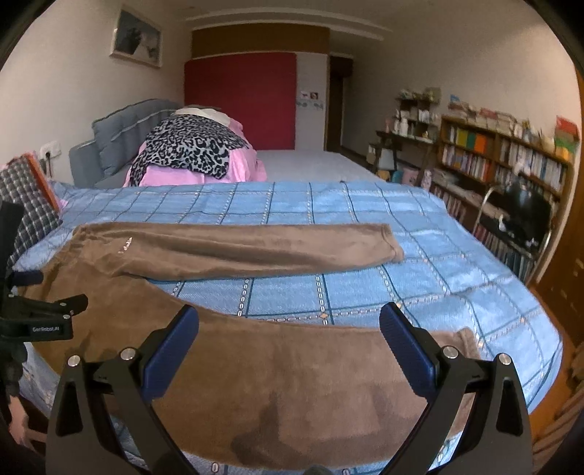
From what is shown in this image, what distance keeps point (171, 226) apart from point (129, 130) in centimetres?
137.1

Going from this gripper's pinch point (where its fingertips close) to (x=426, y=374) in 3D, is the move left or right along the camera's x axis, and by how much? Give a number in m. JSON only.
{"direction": "right", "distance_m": 0.047}

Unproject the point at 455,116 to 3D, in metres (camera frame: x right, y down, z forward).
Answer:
(1.769, -1.333, 1.610)

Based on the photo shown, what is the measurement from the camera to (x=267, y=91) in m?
2.956

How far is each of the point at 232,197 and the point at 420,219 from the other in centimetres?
61.9

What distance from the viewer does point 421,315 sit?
30.4 centimetres

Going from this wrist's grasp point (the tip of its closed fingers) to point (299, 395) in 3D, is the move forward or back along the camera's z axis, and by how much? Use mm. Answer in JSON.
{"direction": "forward", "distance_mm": 74}

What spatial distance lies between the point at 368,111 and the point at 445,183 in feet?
8.941

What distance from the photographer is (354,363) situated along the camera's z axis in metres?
0.233

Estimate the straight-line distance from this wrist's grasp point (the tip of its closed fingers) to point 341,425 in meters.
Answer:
0.167

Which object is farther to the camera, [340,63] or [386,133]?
[340,63]

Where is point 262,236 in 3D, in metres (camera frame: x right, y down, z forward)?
(-0.061, -0.011, 0.517)

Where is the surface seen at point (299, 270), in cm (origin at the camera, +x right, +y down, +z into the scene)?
(1.9, 5.6, 42.4)

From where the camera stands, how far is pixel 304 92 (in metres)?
3.318

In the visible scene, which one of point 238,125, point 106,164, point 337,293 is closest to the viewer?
point 337,293

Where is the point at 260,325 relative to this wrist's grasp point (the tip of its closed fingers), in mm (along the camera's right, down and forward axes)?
(-41, 80, 166)

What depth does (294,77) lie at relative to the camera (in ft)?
9.366

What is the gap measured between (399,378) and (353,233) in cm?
37.9

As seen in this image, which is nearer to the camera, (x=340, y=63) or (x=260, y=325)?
(x=260, y=325)

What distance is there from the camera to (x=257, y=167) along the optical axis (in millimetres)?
1738

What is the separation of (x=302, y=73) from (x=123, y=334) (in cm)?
418.7

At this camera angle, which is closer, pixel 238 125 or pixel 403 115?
pixel 238 125

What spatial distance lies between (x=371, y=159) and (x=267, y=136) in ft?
5.873

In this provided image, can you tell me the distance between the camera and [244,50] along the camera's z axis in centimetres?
262.8

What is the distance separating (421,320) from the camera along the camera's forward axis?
0.292 metres

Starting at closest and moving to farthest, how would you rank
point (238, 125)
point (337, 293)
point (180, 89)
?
point (337, 293), point (238, 125), point (180, 89)

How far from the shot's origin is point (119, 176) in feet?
3.805
